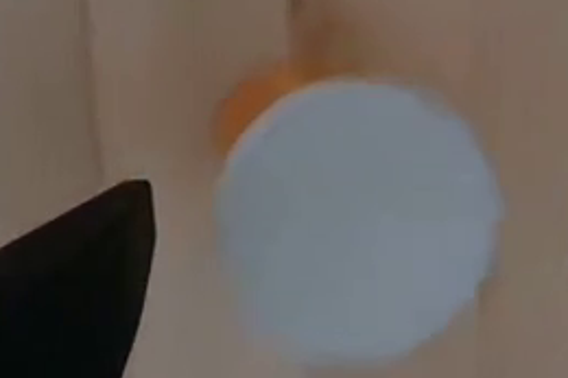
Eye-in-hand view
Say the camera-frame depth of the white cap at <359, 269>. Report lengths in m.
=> 0.113m from the camera.
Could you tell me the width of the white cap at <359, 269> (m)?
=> Just about 0.045m.
